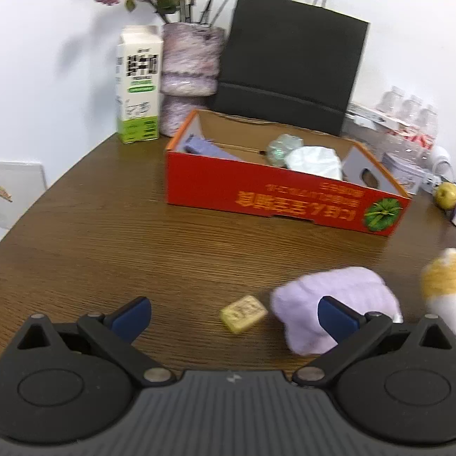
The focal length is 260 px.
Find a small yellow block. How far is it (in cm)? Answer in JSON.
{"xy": [243, 313], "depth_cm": 19.9}
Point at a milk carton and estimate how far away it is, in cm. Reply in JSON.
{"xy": [138, 84], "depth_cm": 38.9}
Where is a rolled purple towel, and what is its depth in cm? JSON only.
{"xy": [348, 285], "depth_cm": 17.8}
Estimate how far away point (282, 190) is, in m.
0.297
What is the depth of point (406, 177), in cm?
48.6
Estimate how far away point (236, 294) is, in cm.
22.6
